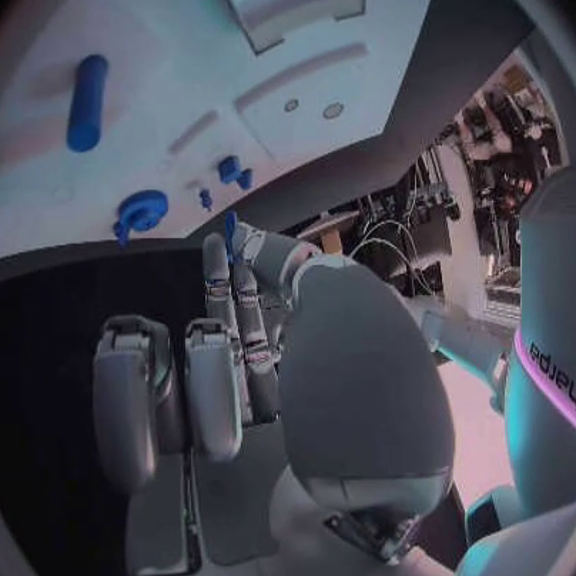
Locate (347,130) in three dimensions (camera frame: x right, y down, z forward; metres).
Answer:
(0.077, -0.168, 0.218)

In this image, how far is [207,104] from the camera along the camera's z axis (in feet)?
0.381

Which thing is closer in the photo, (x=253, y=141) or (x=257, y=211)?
(x=253, y=141)

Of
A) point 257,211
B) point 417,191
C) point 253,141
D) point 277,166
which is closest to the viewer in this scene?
point 253,141

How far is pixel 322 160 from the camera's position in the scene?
28.9 centimetres

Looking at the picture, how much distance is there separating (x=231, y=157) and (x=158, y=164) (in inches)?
2.98

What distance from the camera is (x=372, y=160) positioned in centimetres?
34.9

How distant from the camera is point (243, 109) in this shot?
13.5cm

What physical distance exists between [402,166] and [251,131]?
0.453 metres

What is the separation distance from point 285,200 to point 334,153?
157 millimetres

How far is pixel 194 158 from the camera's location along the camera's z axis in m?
0.167

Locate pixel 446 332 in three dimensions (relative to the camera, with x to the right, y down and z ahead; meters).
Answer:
(0.388, 0.080, 0.367)

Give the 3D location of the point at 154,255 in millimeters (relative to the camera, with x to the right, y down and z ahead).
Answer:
(-290, -61, 361)

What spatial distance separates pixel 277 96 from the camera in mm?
132

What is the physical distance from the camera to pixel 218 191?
0.833ft

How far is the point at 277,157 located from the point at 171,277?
1.093 feet

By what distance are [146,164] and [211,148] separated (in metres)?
0.064

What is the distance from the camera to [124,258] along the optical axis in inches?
11.32

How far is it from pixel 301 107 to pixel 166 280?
1.288ft

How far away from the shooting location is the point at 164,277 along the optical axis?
15.15 inches

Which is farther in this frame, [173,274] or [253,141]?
[173,274]

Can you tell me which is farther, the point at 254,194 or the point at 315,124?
the point at 254,194

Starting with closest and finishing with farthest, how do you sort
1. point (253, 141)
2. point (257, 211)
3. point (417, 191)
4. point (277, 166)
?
1. point (253, 141)
2. point (277, 166)
3. point (257, 211)
4. point (417, 191)
